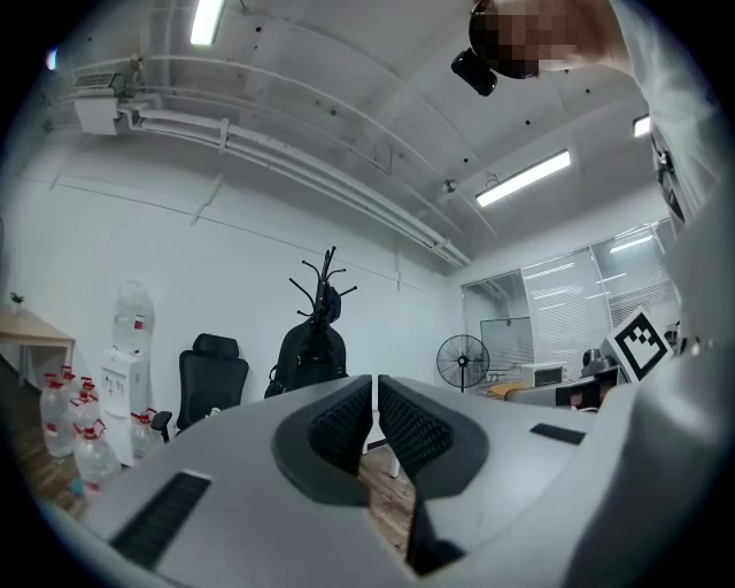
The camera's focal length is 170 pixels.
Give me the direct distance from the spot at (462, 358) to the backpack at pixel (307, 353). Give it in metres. 2.38 m
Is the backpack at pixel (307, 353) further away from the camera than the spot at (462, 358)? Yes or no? no
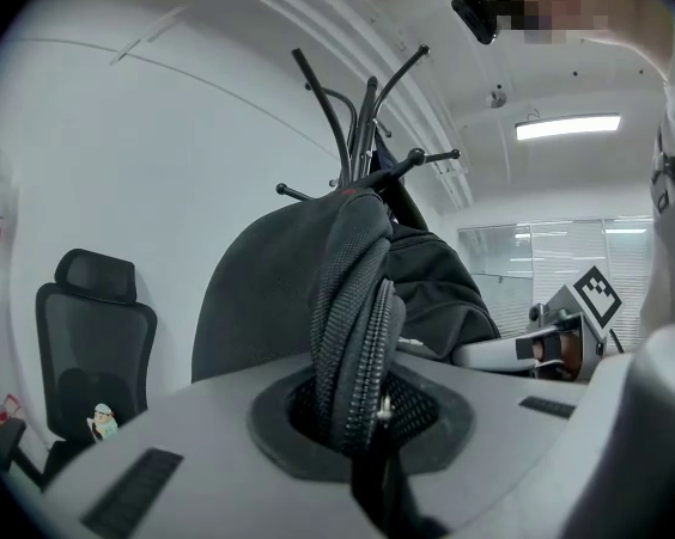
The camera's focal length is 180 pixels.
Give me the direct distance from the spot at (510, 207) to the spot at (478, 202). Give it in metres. 0.49 m
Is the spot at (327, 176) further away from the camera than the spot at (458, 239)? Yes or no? no
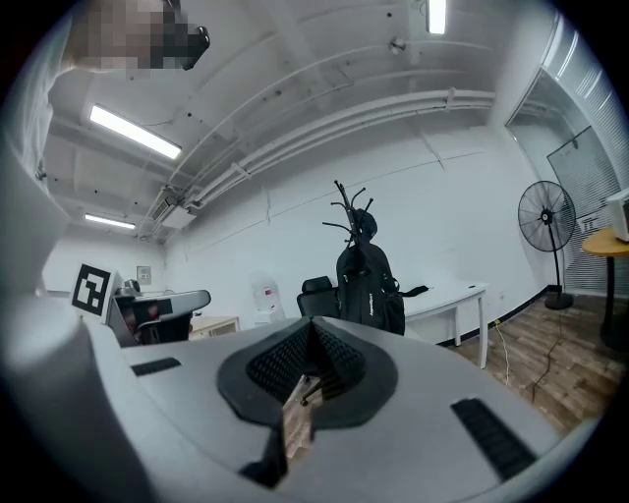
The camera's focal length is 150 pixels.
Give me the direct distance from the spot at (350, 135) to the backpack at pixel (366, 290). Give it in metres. 2.20 m
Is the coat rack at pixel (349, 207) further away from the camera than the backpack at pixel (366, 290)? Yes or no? yes
